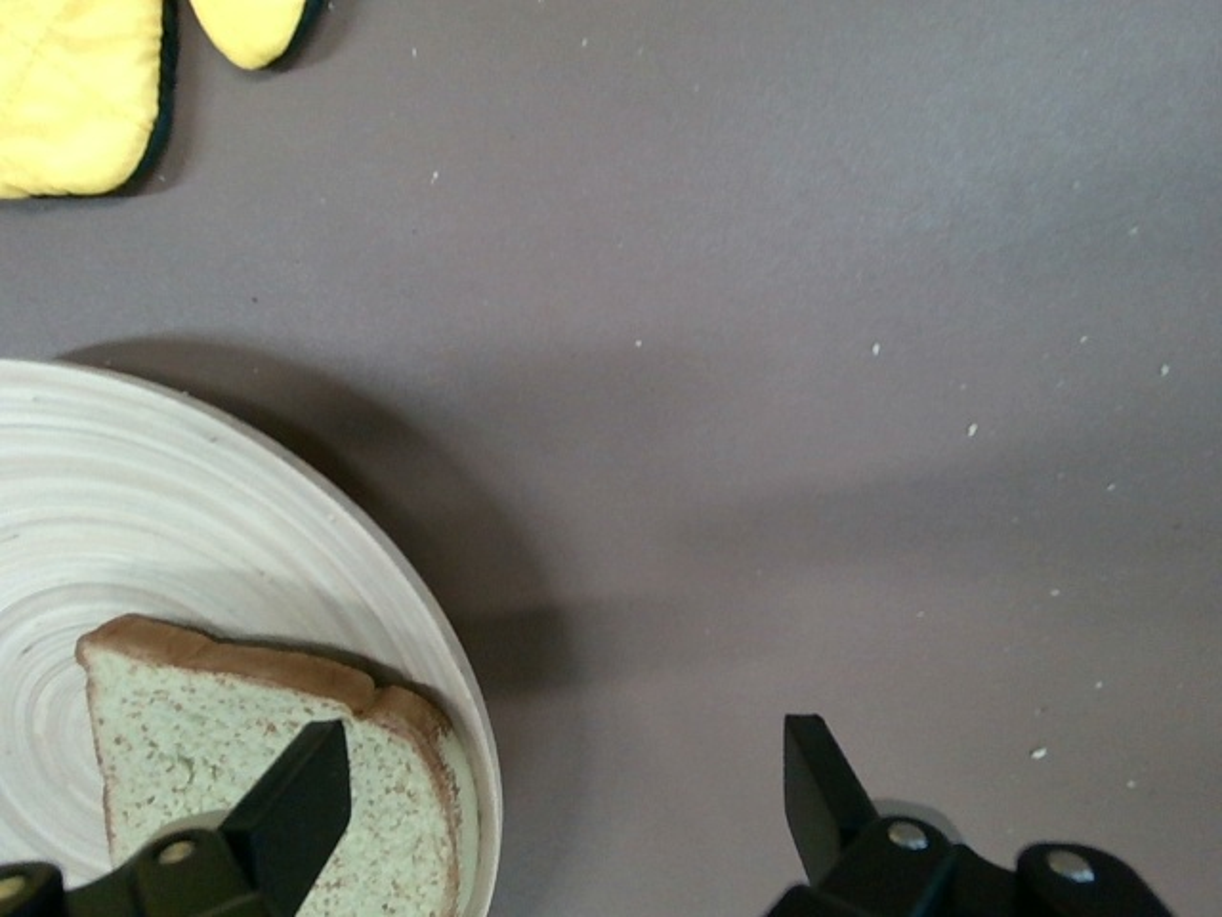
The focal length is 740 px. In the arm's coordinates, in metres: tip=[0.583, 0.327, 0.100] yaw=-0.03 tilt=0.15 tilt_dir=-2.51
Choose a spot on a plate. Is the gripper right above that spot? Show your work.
Plate: pixel (146, 505)
Going straight down, the gripper lands at: (615, 572)
Gap right in the image ≈ -0.157 m
Gap up in the image ≈ 0.028 m
Image right, in the arm's axes = (cos(yaw), sin(yaw)) = (cos(-0.03), sin(-0.03)) = (1.000, -0.030)
Image up, in the arm's axes = (-sin(yaw), cos(yaw)) = (0.030, 1.000)
Move = gap right × image right + gap up × image up = -0.157 × (1.000, -0.030) + 0.028 × (0.030, 1.000) = (-0.156, 0.033) m
New position = tip + move = (0.583, 0.327) + (-0.156, 0.033) = (0.427, 0.360) m
Length of the move = √((-0.156)² + 0.033²) = 0.159 m
Lined up (within 0.02 m)? 0.159 ≥ 0.02, so no
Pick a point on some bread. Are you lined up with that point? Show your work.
Bread: pixel (193, 715)
Going straight down, the gripper lands at: (615, 572)
Gap right in the image ≈ -0.141 m
Gap up in the image ≈ -0.042 m
Image right, in the arm's axes = (cos(yaw), sin(yaw)) = (cos(-0.03), sin(-0.03)) = (1.000, -0.030)
Image up, in the arm's axes = (-sin(yaw), cos(yaw)) = (0.030, 1.000)
Move = gap right × image right + gap up × image up = -0.141 × (1.000, -0.030) + (-0.042) × (0.030, 1.000) = (-0.142, -0.038) m
New position = tip + move = (0.583, 0.327) + (-0.142, -0.038) = (0.441, 0.289) m
Length of the move = √((-0.142)² + (-0.038)²) = 0.147 m
Lined up (within 0.02 m)? 0.147 ≥ 0.02, so no
